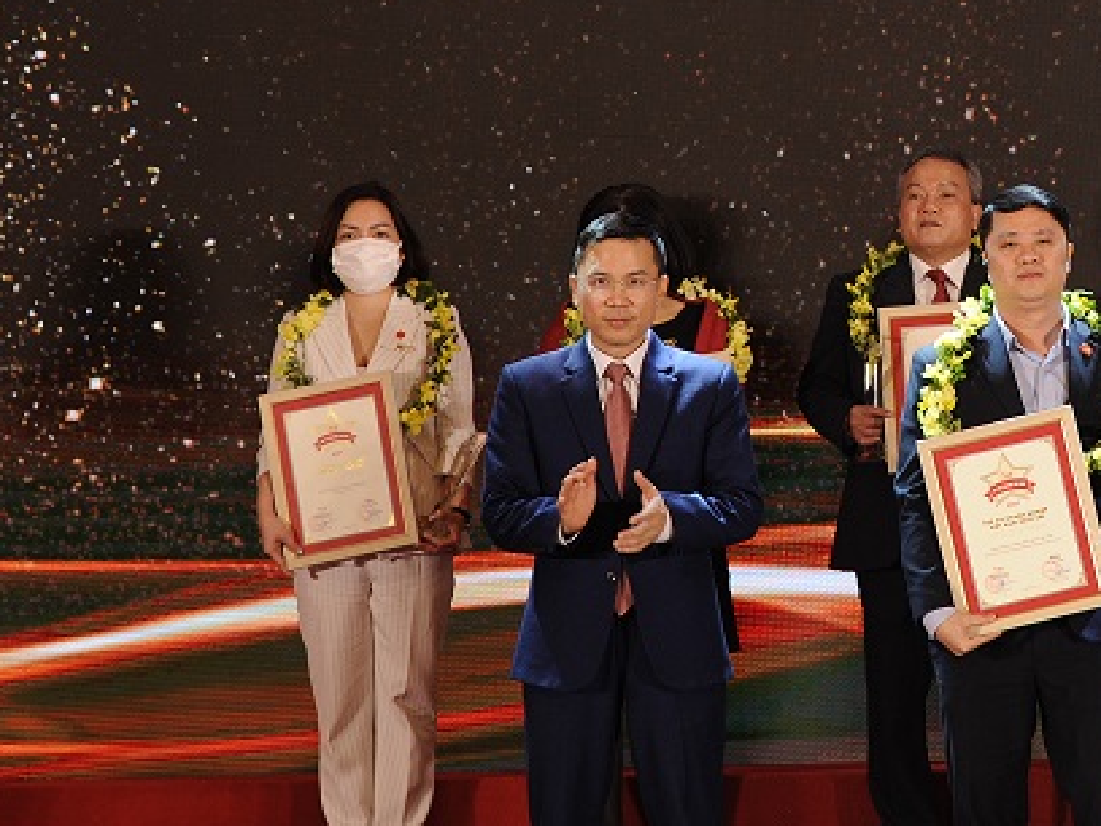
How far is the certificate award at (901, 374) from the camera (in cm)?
1498.0
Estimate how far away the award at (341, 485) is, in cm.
1440.0
